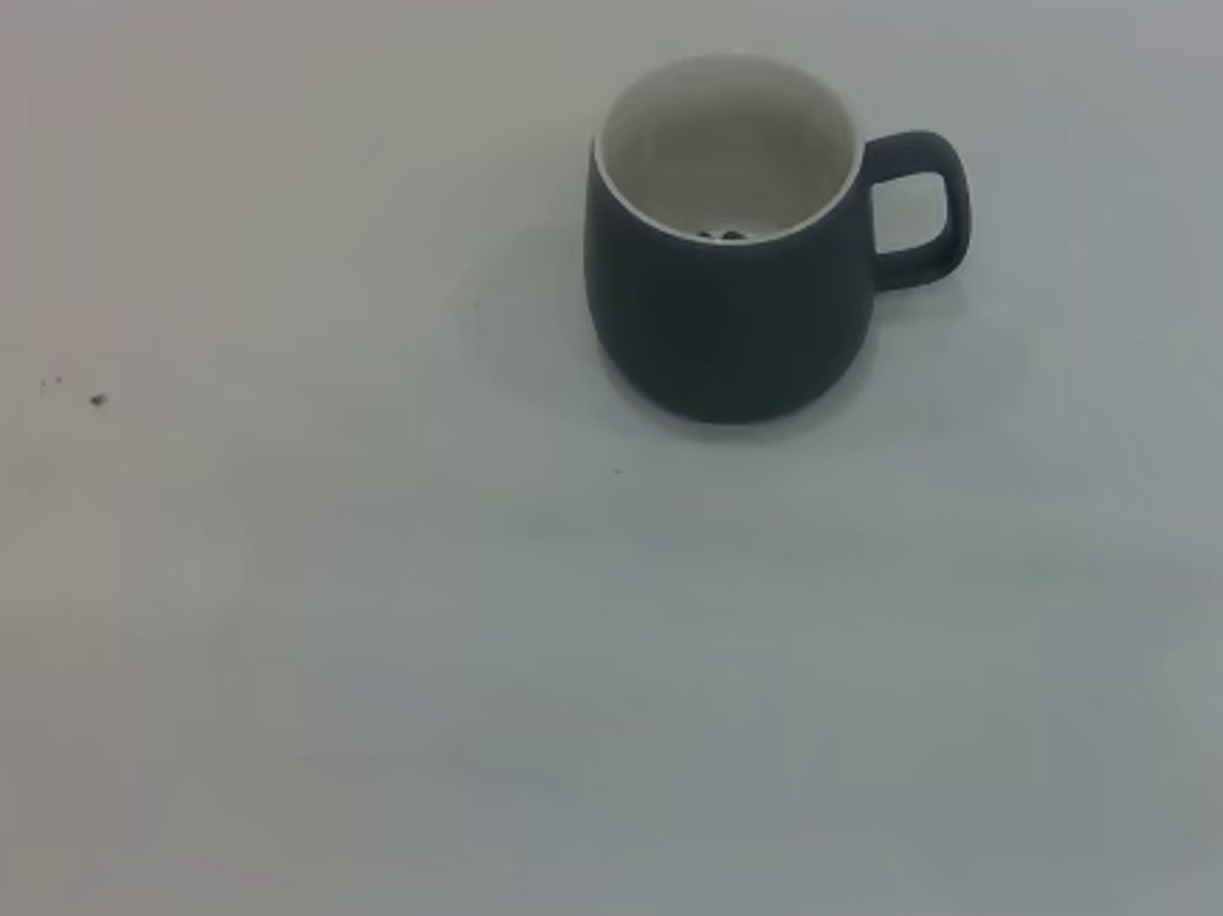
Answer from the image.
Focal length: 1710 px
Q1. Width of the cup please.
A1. 97 millimetres

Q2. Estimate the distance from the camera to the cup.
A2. 501 millimetres

